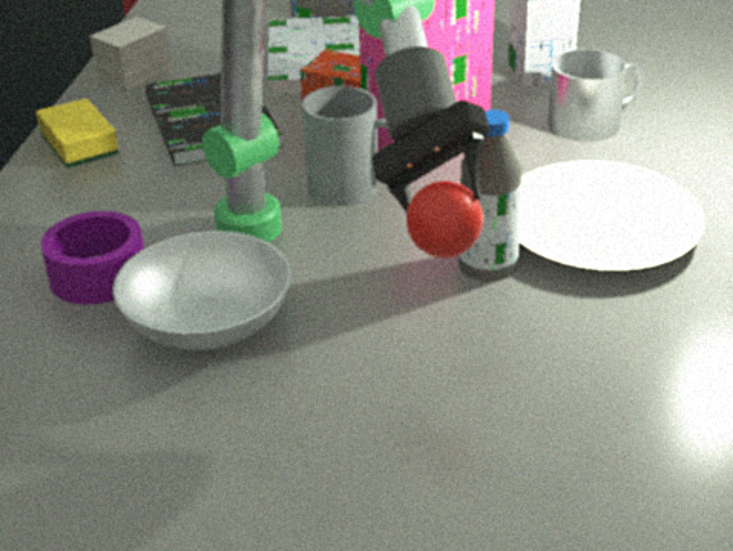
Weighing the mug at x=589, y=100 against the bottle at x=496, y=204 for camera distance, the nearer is the bottle.
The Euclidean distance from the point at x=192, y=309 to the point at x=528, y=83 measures 2.0ft.
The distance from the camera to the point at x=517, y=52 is 5.1ft.
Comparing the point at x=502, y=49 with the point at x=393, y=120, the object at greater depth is the point at x=502, y=49.
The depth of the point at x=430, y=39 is 4.3ft.
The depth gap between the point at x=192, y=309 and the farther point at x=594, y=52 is 0.9ft.
